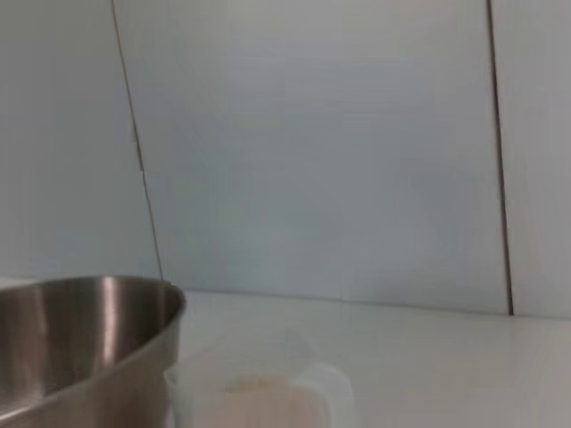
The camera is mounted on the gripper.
1. What is the depth value of the shiny round stainless-steel mixing bowl at (79, 339), in centimetres? Reply in plain English.
The shiny round stainless-steel mixing bowl at (79, 339) has a depth from the camera of 37.8 centimeters.
2. Which one's further back, pixel (390, 211) or pixel (293, 369)? Reply in plain English.
Of the two, pixel (390, 211) and pixel (293, 369), the farther is pixel (390, 211).
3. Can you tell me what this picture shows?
It shows part of a shiny metal bowl beside a translucent container with something pale pinkish-beige in it, in front of white panels with dark seams between them.
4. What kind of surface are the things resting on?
They are resting on a plain white surface.
5. quick q: pixel (312, 62) under 32 centimeters from the cam?
nope
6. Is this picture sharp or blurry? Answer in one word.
Blurry
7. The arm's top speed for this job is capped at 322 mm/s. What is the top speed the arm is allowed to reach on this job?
322 mm/s
8. I'd like the distance from the camera to pixel (426, 163). (in centimetres) Reply in plain English.
Seen from the camera, pixel (426, 163) lies at a depth of 48.4 centimeters.
